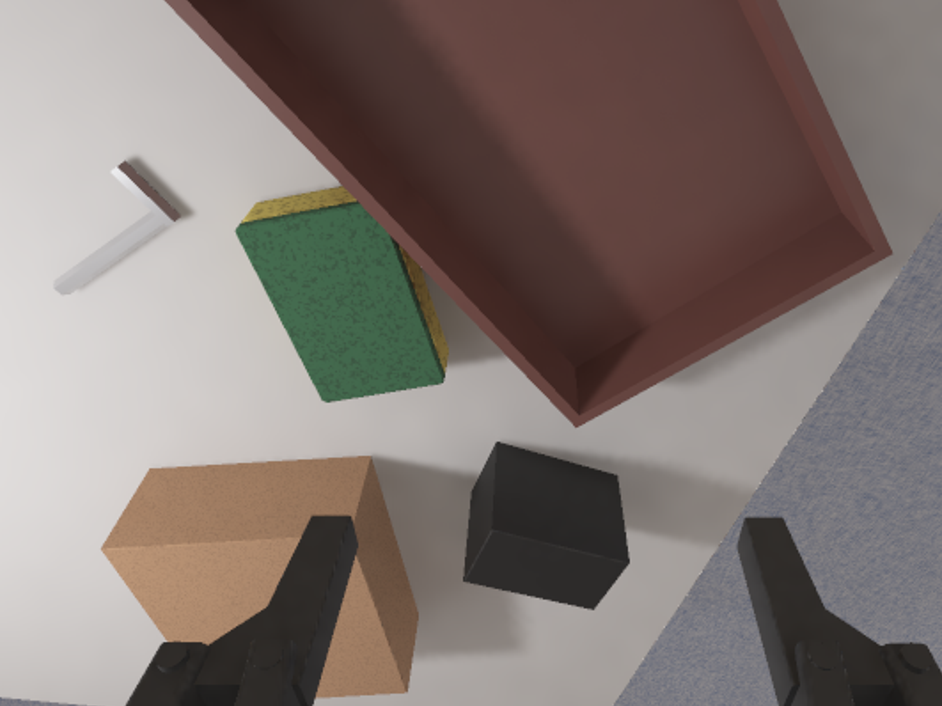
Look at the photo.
From the fingertips, how far forward (along the gripper axis) is the hex key @ column 128, row 236? Use a full sentence.
The approach depth from the fingertips to the hex key @ column 128, row 236 is about 21.7 centimetres.
The hex key @ column 128, row 236, left of the hand or right of it? Use a full sentence.
Measured against the claw, the hex key @ column 128, row 236 lies left.
Check whether the end effector's approach axis comes within 4 centimetres of the spot at column 508, row 295. (Y/N)
N
Camera distance of the sponge @ column 345, row 295? Use a full sentence.
The distance between the lens and the sponge @ column 345, row 295 is 33.3 centimetres.
Which direction and how far sideways to align the fingertips with the tray @ column 556, row 137? Use a full sentence.
I need to move sideways to line up with the tray @ column 556, row 137, and the move is 0.2 centimetres right.
Measure the gap from the fingertips to the box @ column 242, row 545. Use a full sentence.
The gap from the gripper tips to the box @ column 242, row 545 is around 31.6 centimetres.
The sponge @ column 345, row 295: left or right of the hand? Use a full sentence.
For alignment with the sponge @ column 345, row 295, the direction of travel is left.
distance gripper fingertips→the box @ column 545, row 529? Reply in plain English.
Straight-line range from the fingertips to the box @ column 545, row 529: 26.3 centimetres.
